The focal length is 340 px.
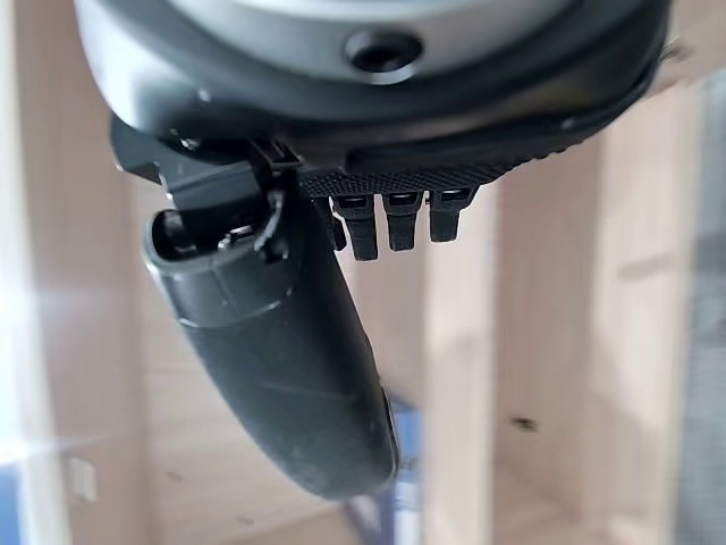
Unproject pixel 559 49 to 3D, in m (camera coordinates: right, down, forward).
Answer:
(0.025, -0.029, 0.043)

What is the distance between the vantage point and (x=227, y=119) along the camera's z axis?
0.164ft

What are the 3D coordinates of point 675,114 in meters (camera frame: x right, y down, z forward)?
(0.444, -0.239, 0.484)

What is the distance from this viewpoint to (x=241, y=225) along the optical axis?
0.063 m

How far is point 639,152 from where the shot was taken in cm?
52.7

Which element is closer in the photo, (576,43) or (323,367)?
(576,43)

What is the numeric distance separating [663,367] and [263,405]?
66.2cm

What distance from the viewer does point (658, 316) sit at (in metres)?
0.522

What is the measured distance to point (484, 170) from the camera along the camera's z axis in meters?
0.072

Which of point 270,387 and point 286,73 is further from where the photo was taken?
point 270,387

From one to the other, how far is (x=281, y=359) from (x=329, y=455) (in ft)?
0.103

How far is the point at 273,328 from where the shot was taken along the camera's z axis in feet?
0.220

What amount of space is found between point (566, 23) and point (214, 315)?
0.067 metres

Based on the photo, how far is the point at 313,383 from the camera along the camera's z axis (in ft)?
0.242

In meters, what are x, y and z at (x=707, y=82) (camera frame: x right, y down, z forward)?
(0.484, -0.281, 0.472)

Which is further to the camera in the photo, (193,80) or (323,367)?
(323,367)

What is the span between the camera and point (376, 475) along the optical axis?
0.301 ft

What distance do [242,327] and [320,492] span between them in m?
0.054

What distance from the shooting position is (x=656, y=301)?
52.3cm

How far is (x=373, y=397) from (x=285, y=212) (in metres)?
0.051
